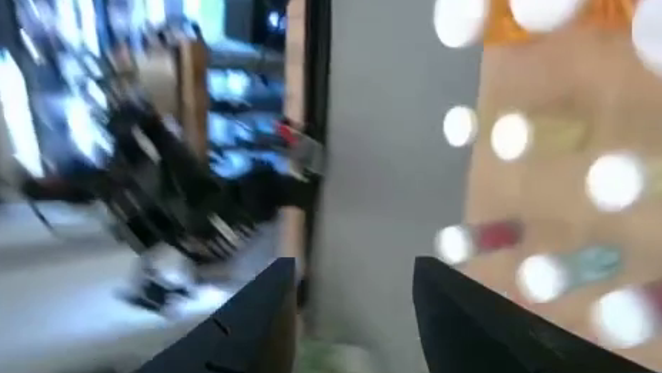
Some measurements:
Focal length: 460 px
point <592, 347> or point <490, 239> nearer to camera point <592, 347>
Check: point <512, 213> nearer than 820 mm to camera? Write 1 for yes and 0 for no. 1
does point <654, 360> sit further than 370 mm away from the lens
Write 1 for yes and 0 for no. 0
